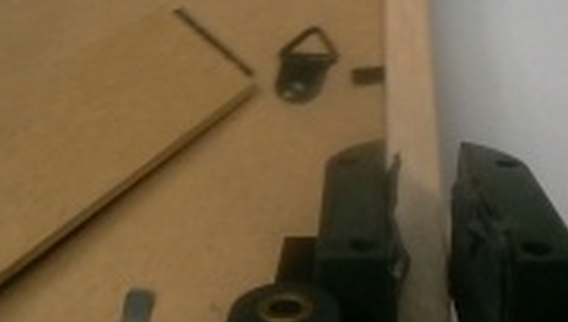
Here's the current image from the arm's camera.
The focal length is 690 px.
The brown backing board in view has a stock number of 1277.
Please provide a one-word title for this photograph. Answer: Frame
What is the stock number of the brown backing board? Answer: Stock number 1277
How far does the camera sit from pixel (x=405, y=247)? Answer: About 9.5 cm.
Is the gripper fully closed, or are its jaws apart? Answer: The gripper's jaws are apart, with the edge of the frame between them.
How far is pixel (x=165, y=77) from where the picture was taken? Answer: About 12.9 cm.
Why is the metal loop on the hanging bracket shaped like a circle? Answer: The loop on the hanging bracket is not a circle; it is roughly triangular.
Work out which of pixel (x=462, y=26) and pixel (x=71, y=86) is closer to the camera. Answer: Pixel (x=71, y=86).
